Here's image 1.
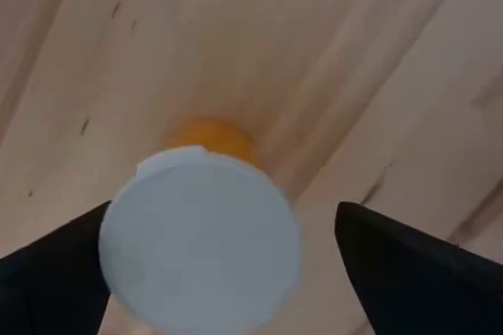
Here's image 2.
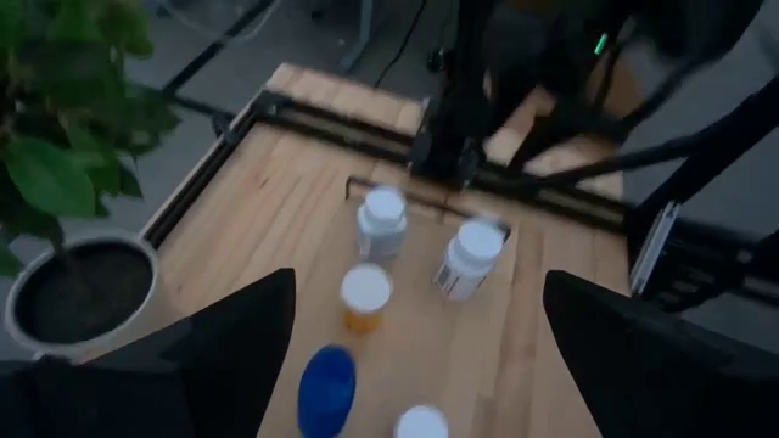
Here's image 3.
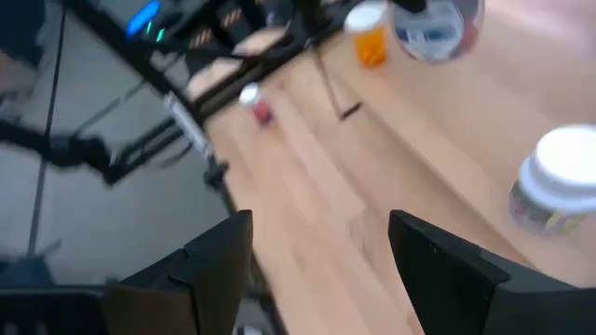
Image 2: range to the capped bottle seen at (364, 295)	35 centimetres
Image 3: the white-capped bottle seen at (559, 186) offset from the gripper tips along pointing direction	7 centimetres
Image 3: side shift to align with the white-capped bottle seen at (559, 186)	right 15 centimetres
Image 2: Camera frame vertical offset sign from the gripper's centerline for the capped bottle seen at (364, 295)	down
